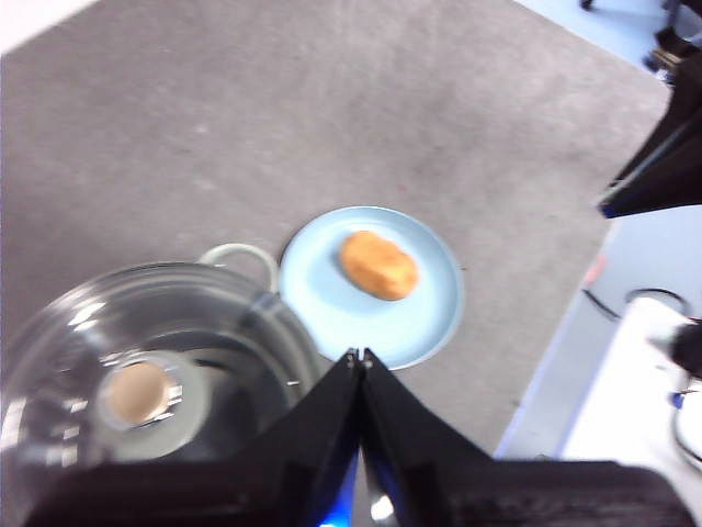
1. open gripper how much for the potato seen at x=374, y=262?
6.0 centimetres
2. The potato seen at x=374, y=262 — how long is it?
9.1 centimetres
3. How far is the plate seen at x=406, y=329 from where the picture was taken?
55.3 centimetres
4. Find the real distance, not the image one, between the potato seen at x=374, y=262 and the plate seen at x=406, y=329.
8.7 centimetres
